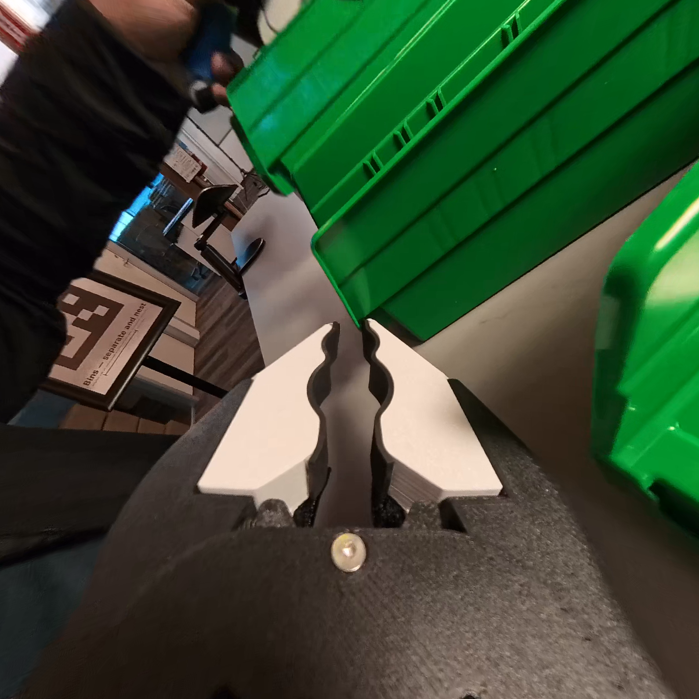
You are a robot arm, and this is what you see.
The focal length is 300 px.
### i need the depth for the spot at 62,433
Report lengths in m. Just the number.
0.271

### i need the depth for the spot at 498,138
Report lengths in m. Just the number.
0.106

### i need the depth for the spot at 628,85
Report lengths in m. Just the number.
0.102

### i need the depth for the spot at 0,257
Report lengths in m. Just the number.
0.277

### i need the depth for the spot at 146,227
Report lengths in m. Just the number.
4.273

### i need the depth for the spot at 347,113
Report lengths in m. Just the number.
0.174

